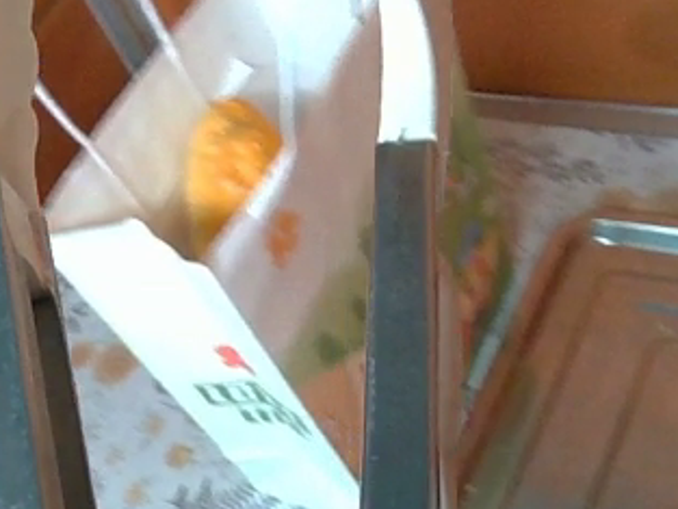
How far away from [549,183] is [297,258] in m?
0.331

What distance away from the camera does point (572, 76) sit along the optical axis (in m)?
0.714

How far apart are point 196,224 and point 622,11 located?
371mm

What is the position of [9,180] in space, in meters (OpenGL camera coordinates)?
(-0.038, 0.009, -0.096)

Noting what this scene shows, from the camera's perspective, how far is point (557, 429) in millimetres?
531

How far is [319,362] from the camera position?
0.406 metres

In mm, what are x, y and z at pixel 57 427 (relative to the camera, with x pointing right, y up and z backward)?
(-30, -18, -86)

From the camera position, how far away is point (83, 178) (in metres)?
0.405

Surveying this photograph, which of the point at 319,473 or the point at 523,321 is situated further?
the point at 523,321

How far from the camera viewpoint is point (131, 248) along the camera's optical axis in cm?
36.8

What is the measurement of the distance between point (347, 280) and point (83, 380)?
1.136 feet

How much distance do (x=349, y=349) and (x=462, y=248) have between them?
5.07 inches

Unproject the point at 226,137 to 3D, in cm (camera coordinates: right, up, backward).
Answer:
(-6.0, 6.1, -45.1)

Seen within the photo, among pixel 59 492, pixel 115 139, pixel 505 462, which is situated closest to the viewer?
pixel 59 492

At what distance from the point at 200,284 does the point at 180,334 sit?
78mm

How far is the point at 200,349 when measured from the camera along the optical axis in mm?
428

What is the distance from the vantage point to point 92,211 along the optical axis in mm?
407

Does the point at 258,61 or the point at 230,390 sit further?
the point at 258,61

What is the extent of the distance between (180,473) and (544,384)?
25.6 cm

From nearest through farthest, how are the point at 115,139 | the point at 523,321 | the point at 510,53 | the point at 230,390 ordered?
the point at 115,139, the point at 230,390, the point at 523,321, the point at 510,53

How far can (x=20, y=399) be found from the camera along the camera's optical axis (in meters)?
0.082

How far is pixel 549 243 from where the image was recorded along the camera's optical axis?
0.618 m

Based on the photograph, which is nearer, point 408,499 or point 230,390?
point 408,499
